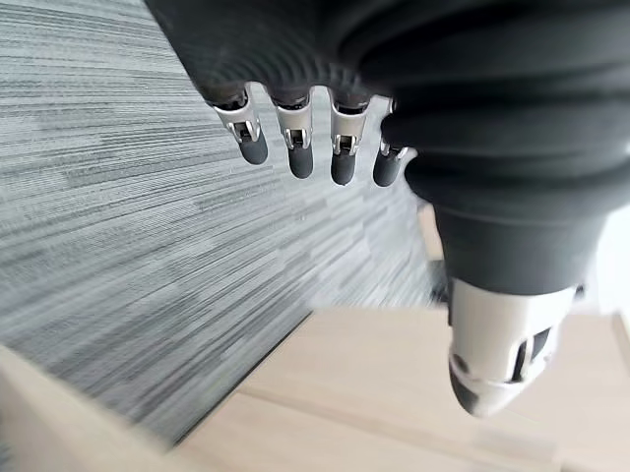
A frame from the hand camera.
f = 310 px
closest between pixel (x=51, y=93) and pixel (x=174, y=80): pixel (x=51, y=93)
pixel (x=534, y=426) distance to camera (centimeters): 45.9
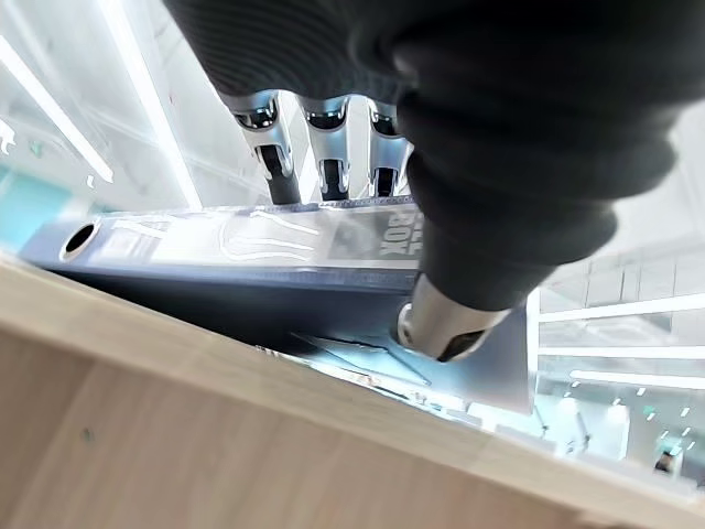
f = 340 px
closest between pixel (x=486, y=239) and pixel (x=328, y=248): pixel (x=486, y=239)
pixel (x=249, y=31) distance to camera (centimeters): 7.4
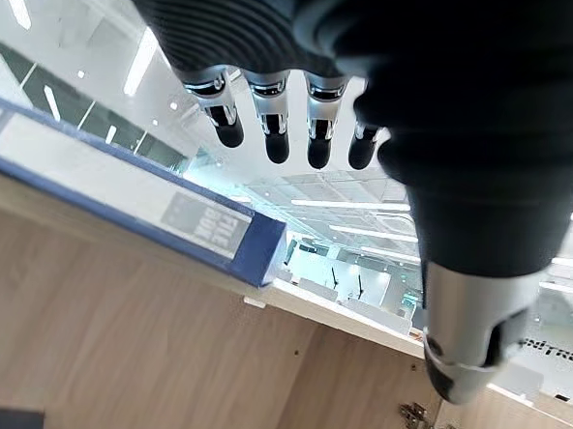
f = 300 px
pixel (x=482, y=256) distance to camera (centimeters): 6.1
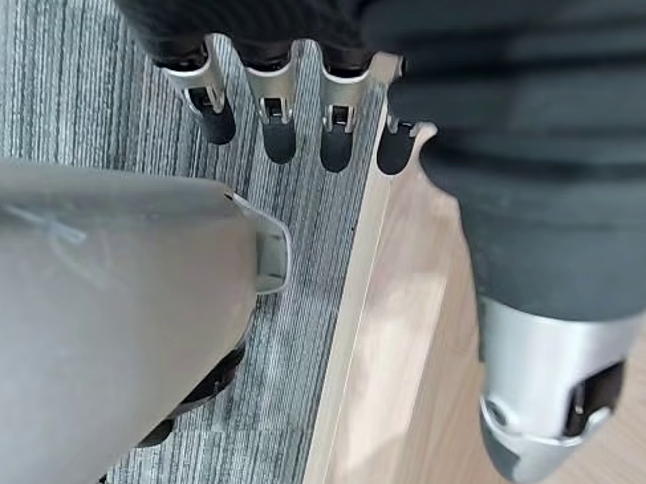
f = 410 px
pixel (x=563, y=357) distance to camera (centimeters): 6.3
